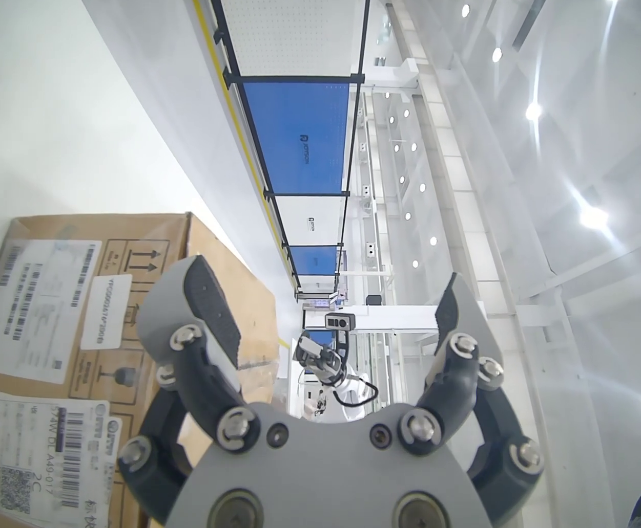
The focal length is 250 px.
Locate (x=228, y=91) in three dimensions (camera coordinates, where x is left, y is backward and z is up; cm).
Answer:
(78.7, -205.2, 147.2)

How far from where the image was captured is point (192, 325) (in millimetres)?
78

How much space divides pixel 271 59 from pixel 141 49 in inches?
44.19

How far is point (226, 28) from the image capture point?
5.626 ft

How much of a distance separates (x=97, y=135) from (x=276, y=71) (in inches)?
88.12

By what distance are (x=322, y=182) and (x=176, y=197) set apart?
2787mm

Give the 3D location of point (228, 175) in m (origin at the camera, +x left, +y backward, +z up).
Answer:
(0.799, -2.140, 0.773)

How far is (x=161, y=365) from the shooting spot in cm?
7.8

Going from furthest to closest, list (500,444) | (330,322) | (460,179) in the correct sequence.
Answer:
1. (460,179)
2. (330,322)
3. (500,444)

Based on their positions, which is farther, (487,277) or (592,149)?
(487,277)

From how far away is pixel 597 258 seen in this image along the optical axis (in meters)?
2.981

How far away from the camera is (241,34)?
174.9cm

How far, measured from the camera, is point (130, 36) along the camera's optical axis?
1.008 m

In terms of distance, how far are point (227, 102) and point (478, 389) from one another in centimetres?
257.0

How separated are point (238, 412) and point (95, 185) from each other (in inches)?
13.51

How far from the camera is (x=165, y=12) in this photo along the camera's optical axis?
47.19 inches

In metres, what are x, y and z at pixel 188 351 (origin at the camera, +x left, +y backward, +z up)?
(0.039, -0.072, -0.026)

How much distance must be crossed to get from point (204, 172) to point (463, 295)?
1974 mm

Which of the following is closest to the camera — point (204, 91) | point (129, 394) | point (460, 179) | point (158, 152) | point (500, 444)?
point (500, 444)

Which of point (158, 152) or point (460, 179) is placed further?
point (460, 179)

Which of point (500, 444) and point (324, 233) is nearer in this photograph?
point (500, 444)

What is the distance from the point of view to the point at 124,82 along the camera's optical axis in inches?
11.94

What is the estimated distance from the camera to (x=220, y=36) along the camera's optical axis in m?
1.763
